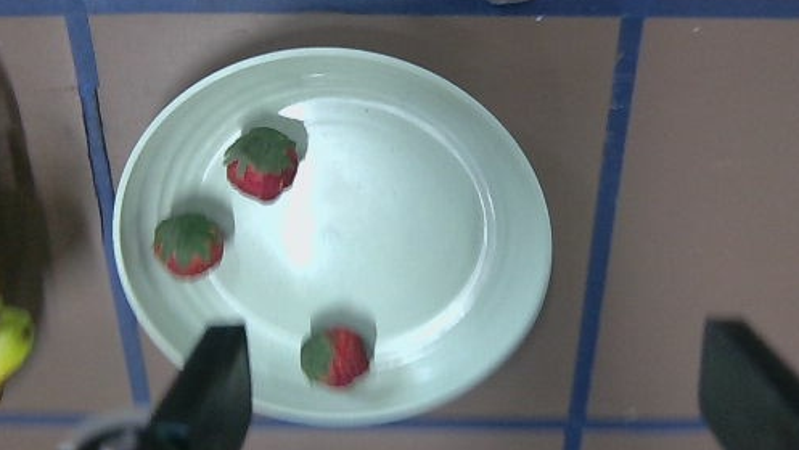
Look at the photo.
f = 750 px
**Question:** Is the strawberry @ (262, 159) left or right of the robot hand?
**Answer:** Left.

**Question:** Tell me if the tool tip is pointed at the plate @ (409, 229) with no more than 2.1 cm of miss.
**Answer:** No.

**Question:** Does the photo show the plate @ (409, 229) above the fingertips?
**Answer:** Yes.

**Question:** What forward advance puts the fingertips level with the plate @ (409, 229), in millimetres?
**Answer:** 195 mm.

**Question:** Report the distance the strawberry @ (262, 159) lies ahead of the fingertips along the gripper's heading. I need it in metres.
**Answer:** 0.158 m.

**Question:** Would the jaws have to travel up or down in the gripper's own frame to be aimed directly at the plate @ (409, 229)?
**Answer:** Down.

